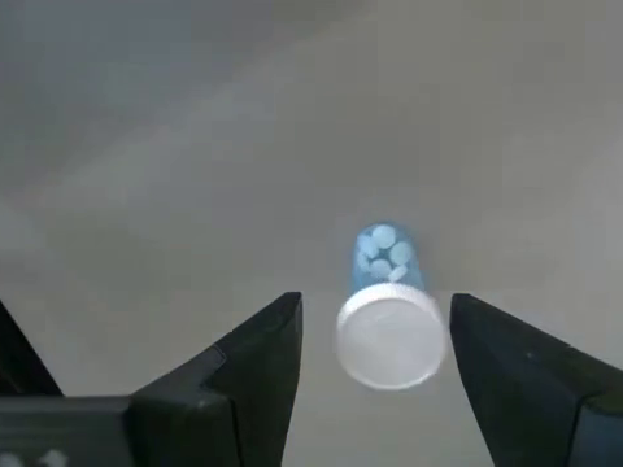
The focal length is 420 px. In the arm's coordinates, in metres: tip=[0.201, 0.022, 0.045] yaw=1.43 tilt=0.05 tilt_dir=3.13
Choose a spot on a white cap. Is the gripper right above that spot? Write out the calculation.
White cap: at (391, 337)
Where the gripper would land: (378, 310)
Gap right in the picture ≈ 0.002 m
Gap up in the picture ≈ 0.001 m
Picture right, in the arm's axes = (cos(yaw), sin(yaw)) = (cos(1.43), sin(1.43)) = (0.140, 0.990)
Picture up, in the arm's axes = (-sin(yaw), cos(yaw)) = (-0.990, 0.140)
Move = gap right · picture right + gap up · picture up = 0.002 · (0.140, 0.990) + 0.001 · (-0.990, 0.140) = (-0.001, 0.002) m
Goal = tip + move = (0.201, 0.022) + (-0.001, 0.002) = (0.200, 0.024) m
Length of the move = √((-0.001)² + 0.002²) = 0.002 m
Lined up (within 0.02 m)? 0.002 < 0.02, so yes
